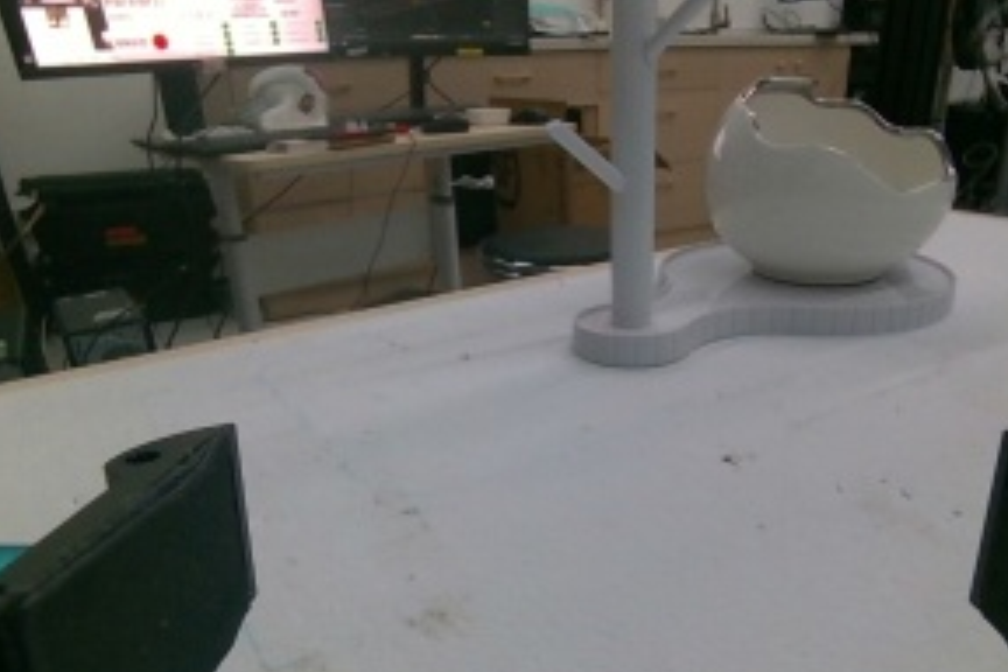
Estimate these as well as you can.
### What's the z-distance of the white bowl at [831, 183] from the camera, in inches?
14.7 in

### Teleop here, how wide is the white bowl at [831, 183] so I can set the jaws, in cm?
12.2 cm

